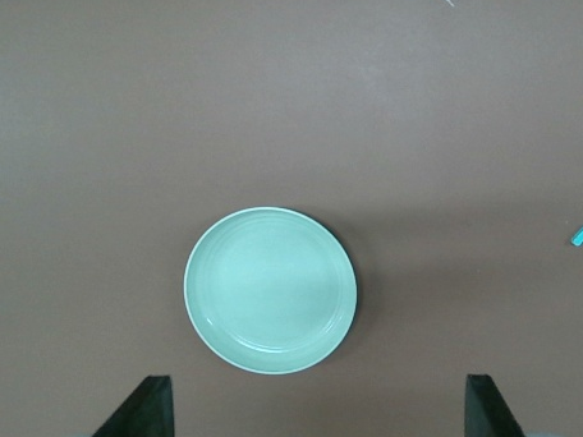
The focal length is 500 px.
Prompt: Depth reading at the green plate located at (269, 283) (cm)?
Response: 58.1 centimetres.

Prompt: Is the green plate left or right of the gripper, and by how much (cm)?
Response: 8.7 centimetres to the left.

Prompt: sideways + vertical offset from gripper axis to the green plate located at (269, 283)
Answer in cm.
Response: 8.7 centimetres to the left, 7.3 centimetres down.

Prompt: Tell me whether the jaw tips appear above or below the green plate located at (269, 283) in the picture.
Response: Below.

